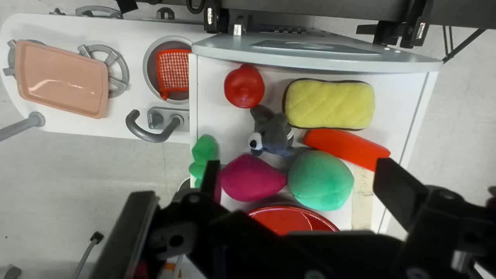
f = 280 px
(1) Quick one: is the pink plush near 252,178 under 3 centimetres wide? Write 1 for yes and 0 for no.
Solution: 0
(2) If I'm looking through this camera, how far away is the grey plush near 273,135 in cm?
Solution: approximately 27.8 centimetres
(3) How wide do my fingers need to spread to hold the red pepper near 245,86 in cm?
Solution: approximately 3.9 centimetres
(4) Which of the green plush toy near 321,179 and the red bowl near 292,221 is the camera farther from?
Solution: the red bowl
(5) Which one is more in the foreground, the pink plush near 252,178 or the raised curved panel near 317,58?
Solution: the raised curved panel
